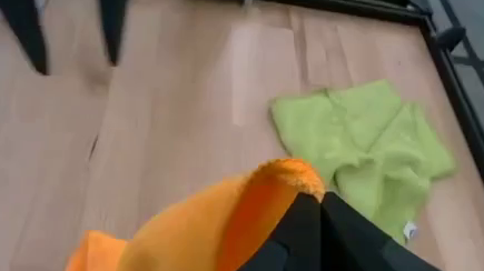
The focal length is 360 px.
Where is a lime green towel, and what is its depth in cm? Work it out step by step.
Location: (358, 132)
Edges: (312, 94), (427, 192)
Size in pixels = sqrt((427 - 312)**2 + (192 - 94)**2) = 151 px
Physical size ~ 18.6 cm
Distance = focal length * physical size / size in pixels = 360 * 18.6 / 151 = 44.3 cm
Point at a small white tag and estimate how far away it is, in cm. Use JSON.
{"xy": [411, 228], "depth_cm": 41.1}
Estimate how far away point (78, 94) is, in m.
0.40
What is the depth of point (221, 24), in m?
0.51
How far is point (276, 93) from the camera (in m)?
0.47
